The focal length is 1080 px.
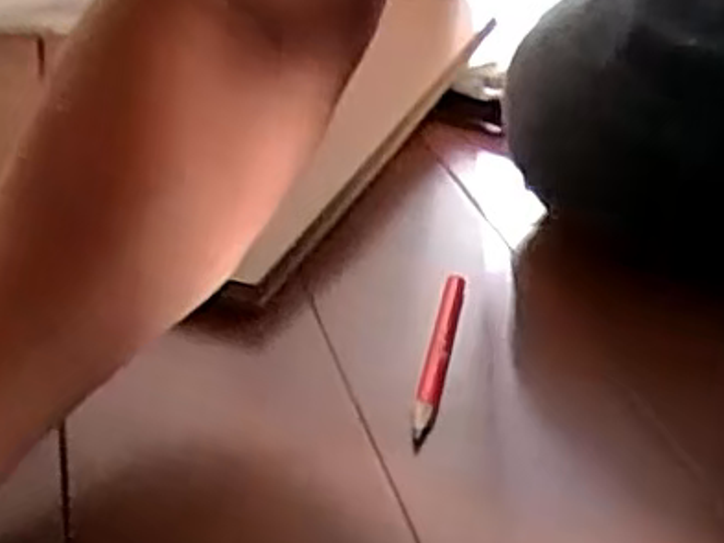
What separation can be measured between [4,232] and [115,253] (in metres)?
0.041

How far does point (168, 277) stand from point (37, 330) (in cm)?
5.8

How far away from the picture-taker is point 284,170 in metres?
0.470

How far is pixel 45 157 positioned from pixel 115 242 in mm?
39

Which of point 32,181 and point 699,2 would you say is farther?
point 699,2

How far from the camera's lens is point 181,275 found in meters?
0.436

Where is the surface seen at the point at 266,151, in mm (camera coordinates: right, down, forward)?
(-39, -49, 460)

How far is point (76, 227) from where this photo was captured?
16.04 inches

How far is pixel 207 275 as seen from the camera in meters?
0.449

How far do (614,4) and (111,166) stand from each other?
292 millimetres

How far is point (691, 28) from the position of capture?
562 mm

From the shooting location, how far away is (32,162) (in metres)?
0.403

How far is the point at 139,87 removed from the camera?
1.388 feet

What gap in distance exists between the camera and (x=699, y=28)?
0.561m

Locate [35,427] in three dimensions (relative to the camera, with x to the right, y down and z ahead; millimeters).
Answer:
(-116, 57, 393)

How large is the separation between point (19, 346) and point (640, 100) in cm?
34.0

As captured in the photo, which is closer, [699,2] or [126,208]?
[126,208]

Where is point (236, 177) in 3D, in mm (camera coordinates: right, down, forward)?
(-50, -38, 449)

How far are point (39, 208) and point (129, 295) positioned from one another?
0.046 meters

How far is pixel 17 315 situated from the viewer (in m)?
0.389
